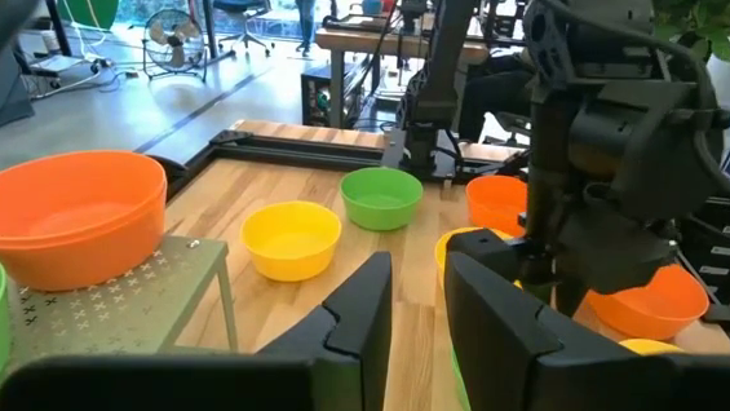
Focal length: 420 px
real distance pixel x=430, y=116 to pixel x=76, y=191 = 476 mm.
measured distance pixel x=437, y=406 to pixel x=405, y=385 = 34 mm.
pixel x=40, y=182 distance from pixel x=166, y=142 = 2892 mm.
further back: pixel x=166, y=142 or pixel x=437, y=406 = Pixel x=166, y=142.
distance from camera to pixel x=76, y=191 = 327 mm.
